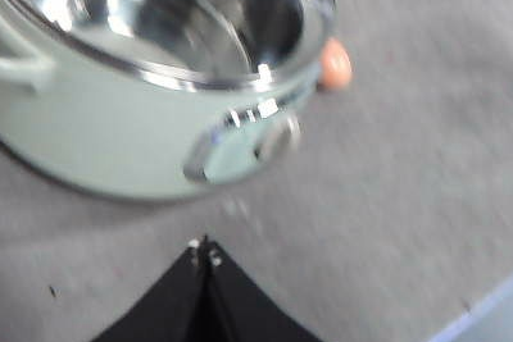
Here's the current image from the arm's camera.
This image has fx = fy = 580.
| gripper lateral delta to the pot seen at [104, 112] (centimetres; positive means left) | 5.6 |
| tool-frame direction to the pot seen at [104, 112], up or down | down |
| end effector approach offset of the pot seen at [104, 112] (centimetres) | 19.5 |
